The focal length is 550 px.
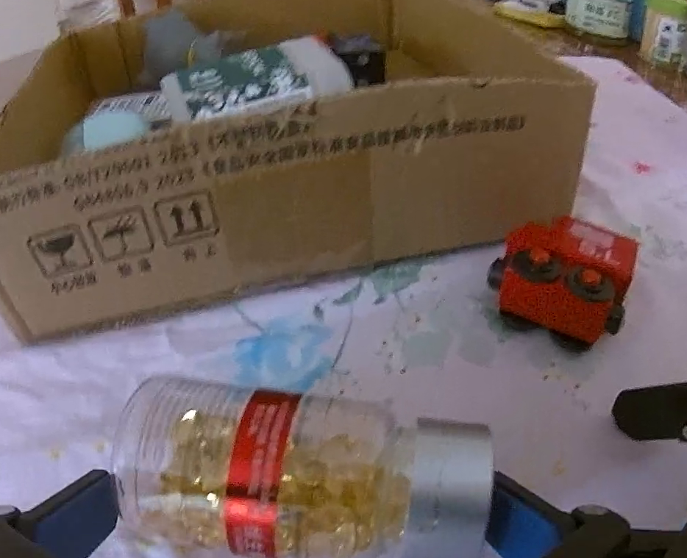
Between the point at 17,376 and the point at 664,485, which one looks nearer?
the point at 664,485

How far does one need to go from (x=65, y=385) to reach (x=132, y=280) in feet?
0.159

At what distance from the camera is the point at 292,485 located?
0.377 feet

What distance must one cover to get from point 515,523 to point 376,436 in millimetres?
38

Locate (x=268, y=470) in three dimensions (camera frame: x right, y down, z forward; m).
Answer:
(-0.016, 0.042, 0.116)

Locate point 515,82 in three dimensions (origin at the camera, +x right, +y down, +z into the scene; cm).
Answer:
(6.2, -7.2, 18.3)

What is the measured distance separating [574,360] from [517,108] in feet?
0.313

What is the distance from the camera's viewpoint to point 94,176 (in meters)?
0.164

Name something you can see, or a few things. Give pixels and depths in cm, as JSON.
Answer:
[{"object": "capsule bottle", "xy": [297, 478], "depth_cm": 11.6}]

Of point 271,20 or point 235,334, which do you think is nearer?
point 235,334

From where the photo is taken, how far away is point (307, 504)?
114 mm

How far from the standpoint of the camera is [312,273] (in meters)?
0.218

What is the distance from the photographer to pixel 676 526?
139mm

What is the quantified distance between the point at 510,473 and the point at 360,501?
6.7 centimetres

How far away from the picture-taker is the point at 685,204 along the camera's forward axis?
0.271m

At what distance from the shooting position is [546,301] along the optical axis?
18.9cm

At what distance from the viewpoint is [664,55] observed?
1.496 ft

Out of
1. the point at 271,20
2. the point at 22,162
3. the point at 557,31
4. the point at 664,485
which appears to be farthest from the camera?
the point at 557,31
